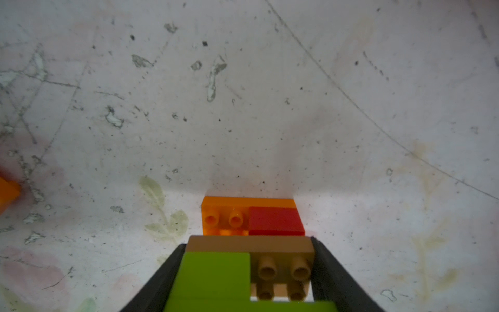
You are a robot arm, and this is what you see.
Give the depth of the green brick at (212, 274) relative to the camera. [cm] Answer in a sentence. Looking through the camera, the green brick at (212, 274) is about 7.4 centimetres away.
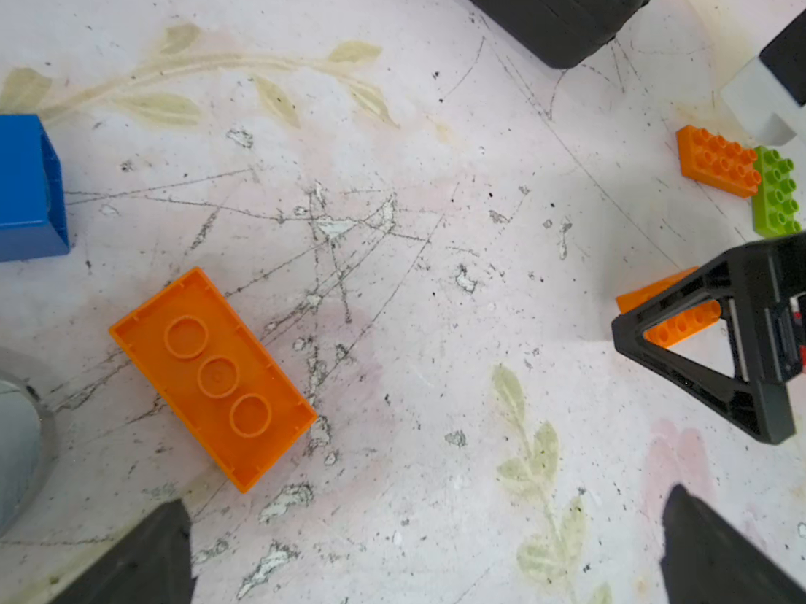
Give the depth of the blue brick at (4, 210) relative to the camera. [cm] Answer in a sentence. Looking through the camera, the blue brick at (4, 210) is about 13.1 centimetres away.
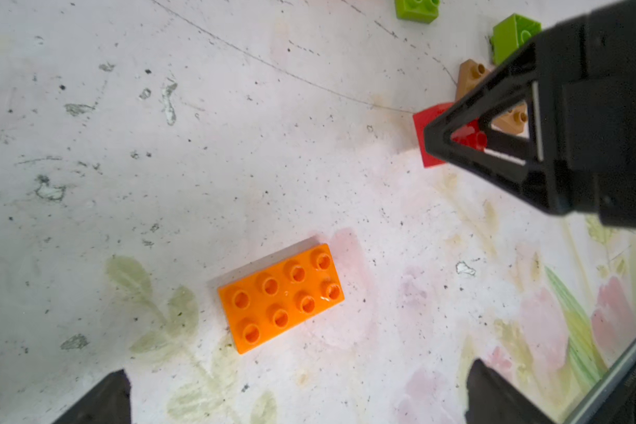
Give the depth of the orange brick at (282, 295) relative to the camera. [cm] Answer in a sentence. Looking through the camera, the orange brick at (282, 295) is about 18.1 centimetres away.
